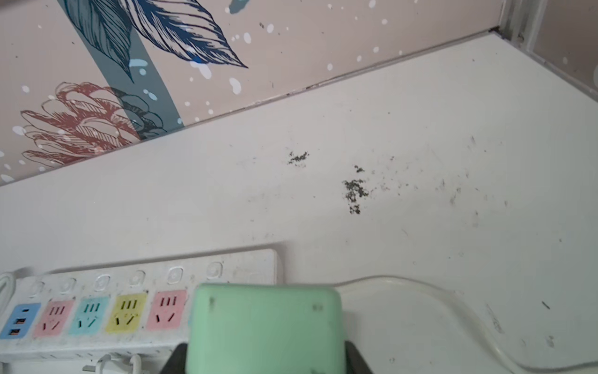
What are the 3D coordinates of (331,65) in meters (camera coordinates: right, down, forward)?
(0.053, -0.193, 0.541)

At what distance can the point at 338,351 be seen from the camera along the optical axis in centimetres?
8.1

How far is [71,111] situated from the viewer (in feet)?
1.65

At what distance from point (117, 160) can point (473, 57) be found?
56.8 cm

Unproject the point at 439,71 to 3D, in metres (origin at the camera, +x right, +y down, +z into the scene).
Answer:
(0.199, -0.158, 0.477)

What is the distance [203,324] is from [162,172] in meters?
0.42

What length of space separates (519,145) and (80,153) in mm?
677

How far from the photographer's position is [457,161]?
1.205 feet

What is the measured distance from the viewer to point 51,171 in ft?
1.68

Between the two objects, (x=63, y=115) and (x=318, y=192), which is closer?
(x=318, y=192)

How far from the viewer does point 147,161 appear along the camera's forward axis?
1.570 feet

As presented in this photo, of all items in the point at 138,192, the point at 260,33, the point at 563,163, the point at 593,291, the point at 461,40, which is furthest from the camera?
the point at 461,40

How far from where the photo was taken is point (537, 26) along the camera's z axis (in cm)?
51.7

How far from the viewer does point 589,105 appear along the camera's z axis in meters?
0.38

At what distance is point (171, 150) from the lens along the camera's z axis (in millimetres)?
485

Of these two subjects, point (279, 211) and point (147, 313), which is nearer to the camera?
point (147, 313)

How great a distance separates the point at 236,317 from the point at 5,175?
729 mm
